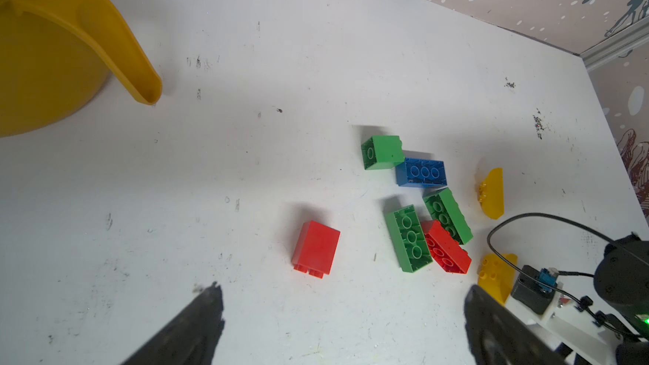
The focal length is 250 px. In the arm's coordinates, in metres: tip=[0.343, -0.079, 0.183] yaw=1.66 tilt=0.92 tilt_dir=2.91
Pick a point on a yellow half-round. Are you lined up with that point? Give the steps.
Yellow half-round: pixel (492, 193)
Spot straight below the gripper: (274, 277)
Error right in the picture ≈ 0.281 m
Error up in the picture ≈ 0.096 m
Picture right, in the arm's axes = (cos(yaw), sin(yaw)) = (cos(1.66), sin(1.66)) = (-0.089, 0.996)
Picture up, in the arm's axes = (-sin(yaw), cos(yaw)) = (-0.996, -0.089)
Move = error right × picture right + error up × picture up = 0.281 × (-0.089, 0.996) + 0.096 × (-0.996, -0.089) = (-0.121, 0.271) m
Target = tip + move = (0.343, -0.079) + (-0.121, 0.271) = (0.222, 0.192) m
Length of the move = √((-0.121)² + 0.271²) = 0.297 m
Lined up (within 0.02 m)? 0.297 ≥ 0.02, so no
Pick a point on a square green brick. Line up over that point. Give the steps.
Square green brick: pixel (381, 151)
Spot straight below the gripper: (274, 277)
Error right in the picture ≈ 0.105 m
Error up in the picture ≈ 0.125 m
Picture right, in the arm's axes = (cos(yaw), sin(yaw)) = (cos(1.66), sin(1.66)) = (-0.089, 0.996)
Picture up, in the arm's axes = (-sin(yaw), cos(yaw)) = (-0.996, -0.089)
Move = error right × picture right + error up × picture up = 0.105 × (-0.089, 0.996) + 0.125 × (-0.996, -0.089) = (-0.134, 0.093) m
Target = tip + move = (0.343, -0.079) + (-0.134, 0.093) = (0.209, 0.014) m
Length of the move = √((-0.134)² + 0.093²) = 0.163 m
Lined up before the move (within 0.02 m)? 0.163 ≥ 0.02, so no
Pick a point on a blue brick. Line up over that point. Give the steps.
Blue brick: pixel (420, 173)
Spot straight below the gripper: (274, 277)
Error right in the picture ≈ 0.167 m
Error up in the picture ≈ 0.112 m
Picture right, in the arm's axes = (cos(yaw), sin(yaw)) = (cos(1.66), sin(1.66)) = (-0.089, 0.996)
Picture up, in the arm's axes = (-sin(yaw), cos(yaw)) = (-0.996, -0.089)
Move = error right × picture right + error up × picture up = 0.167 × (-0.089, 0.996) + 0.112 × (-0.996, -0.089) = (-0.126, 0.156) m
Target = tip + move = (0.343, -0.079) + (-0.126, 0.156) = (0.217, 0.077) m
Length of the move = √((-0.126)² + 0.156²) = 0.201 m
Lined up before the move (within 0.02 m)? 0.201 ≥ 0.02, so no
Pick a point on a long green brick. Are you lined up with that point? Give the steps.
Long green brick: pixel (407, 238)
Spot straight below the gripper: (274, 277)
Error right in the picture ≈ 0.141 m
Error up in the picture ≈ 0.036 m
Picture right, in the arm's axes = (cos(yaw), sin(yaw)) = (cos(1.66), sin(1.66)) = (-0.089, 0.996)
Picture up, in the arm's axes = (-sin(yaw), cos(yaw)) = (-0.996, -0.089)
Move = error right × picture right + error up × picture up = 0.141 × (-0.089, 0.996) + 0.036 × (-0.996, -0.089) = (-0.048, 0.137) m
Target = tip + move = (0.343, -0.079) + (-0.048, 0.137) = (0.295, 0.058) m
Length of the move = √((-0.048)² + 0.137²) = 0.145 m
Lined up (within 0.02 m)? 0.145 ≥ 0.02, so no
